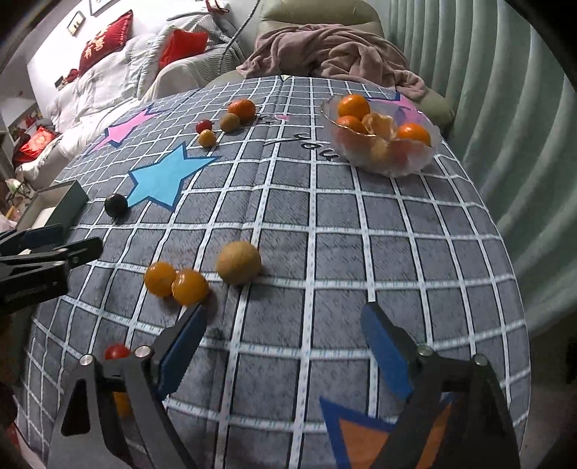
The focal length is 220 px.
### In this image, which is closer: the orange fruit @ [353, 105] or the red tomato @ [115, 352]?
red tomato

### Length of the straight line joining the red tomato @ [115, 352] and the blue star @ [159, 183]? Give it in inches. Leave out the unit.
7

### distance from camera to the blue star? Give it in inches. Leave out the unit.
8

